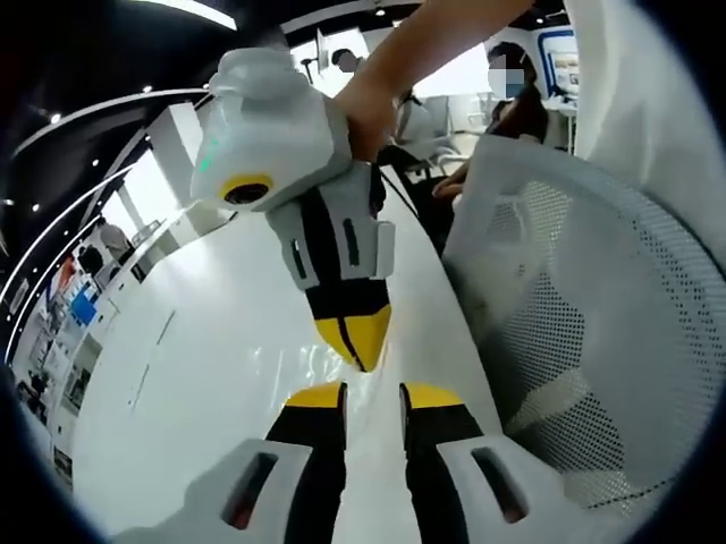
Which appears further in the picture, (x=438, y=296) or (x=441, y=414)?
(x=438, y=296)

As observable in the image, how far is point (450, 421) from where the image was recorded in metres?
0.071

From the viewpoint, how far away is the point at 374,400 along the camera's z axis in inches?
7.44

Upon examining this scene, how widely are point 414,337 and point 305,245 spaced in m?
0.141

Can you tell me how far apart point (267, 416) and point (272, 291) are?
197mm

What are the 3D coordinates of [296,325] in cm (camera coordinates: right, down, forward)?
(-9.0, 6.4, 28.2)

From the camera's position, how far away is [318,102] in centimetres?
9.2

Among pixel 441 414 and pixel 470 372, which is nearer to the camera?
pixel 441 414

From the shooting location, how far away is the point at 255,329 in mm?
292

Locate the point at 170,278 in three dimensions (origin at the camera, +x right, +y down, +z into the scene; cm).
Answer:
(-59.2, 1.4, 53.1)

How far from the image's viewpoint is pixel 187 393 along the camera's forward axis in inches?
8.74

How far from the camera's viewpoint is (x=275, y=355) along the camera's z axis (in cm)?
25.2

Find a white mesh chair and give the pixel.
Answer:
(590, 295)

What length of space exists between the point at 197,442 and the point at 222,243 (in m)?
0.553

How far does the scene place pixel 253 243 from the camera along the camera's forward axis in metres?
0.515

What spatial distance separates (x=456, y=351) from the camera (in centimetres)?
20.5

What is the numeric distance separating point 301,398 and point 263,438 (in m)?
0.154

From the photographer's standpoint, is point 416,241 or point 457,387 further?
point 416,241
